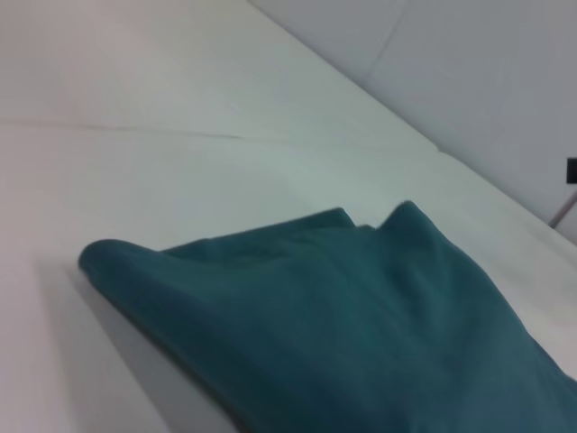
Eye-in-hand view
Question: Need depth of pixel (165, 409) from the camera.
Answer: Approximately 9.1 inches.

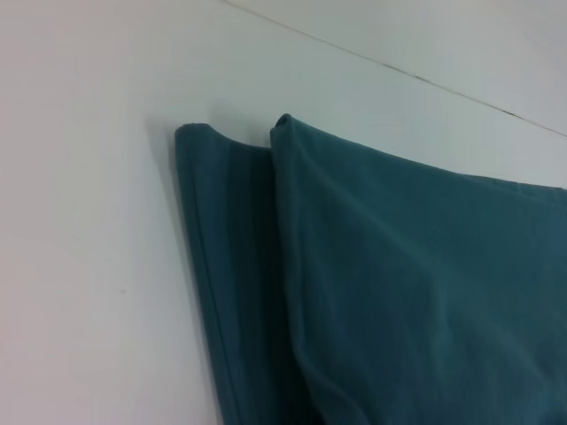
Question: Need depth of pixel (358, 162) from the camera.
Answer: Approximately 11.3 inches.

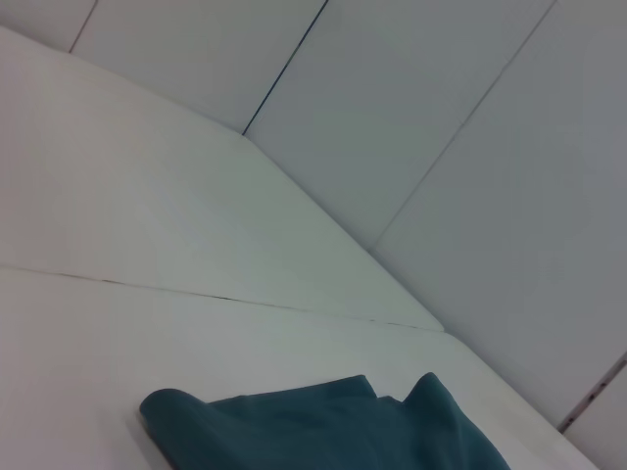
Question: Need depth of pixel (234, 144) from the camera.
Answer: Approximately 42.1 inches.

